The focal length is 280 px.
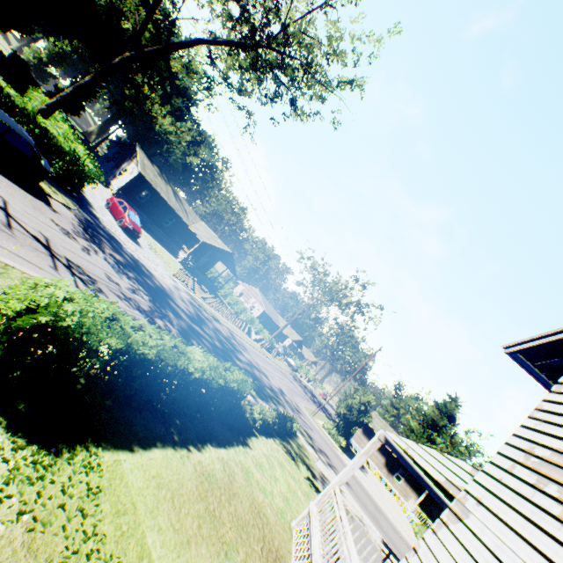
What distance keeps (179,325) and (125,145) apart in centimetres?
3461

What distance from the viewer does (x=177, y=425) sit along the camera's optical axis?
831cm

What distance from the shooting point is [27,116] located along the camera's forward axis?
14656mm

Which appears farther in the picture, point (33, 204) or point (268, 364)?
point (268, 364)

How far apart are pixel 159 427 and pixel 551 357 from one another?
378 inches

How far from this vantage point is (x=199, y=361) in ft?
28.2

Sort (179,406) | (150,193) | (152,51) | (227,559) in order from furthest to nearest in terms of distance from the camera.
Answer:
(150,193), (152,51), (179,406), (227,559)

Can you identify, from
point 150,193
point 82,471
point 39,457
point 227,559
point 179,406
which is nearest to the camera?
point 39,457

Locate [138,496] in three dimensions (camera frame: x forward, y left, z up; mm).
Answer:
(5383, 2733, -4113)

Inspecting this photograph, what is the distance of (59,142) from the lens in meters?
16.0

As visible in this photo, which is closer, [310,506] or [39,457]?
[39,457]

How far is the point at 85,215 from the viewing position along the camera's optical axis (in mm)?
17250

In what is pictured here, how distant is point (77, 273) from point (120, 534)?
888 cm

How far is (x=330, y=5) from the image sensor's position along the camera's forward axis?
14.9 metres

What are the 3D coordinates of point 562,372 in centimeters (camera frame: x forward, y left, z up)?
(600, -599, -194)

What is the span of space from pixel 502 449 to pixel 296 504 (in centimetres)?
876

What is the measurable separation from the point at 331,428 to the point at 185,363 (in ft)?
102

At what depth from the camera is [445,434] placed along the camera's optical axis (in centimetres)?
6544

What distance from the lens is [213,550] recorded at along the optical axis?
591 cm

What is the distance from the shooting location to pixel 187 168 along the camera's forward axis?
254 feet

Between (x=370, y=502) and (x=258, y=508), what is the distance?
817 inches

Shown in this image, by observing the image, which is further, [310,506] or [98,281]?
[98,281]

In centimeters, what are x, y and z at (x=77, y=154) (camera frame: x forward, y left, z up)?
(1697, 1228, 766)
